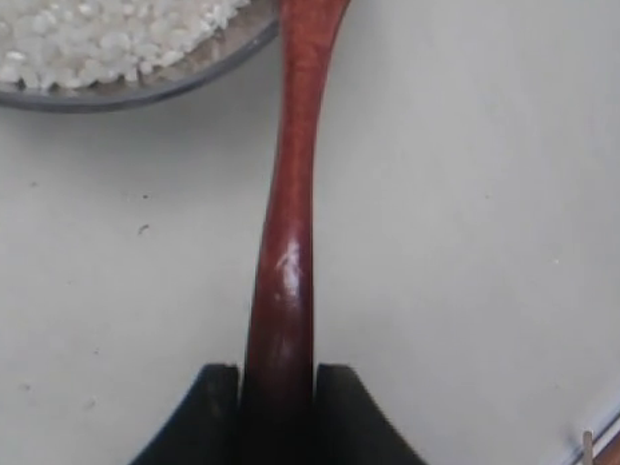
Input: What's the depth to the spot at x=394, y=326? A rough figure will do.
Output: 0.35 m
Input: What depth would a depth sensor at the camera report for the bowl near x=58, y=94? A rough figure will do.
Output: 0.14 m
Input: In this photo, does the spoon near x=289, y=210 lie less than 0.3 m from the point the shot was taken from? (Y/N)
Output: Y
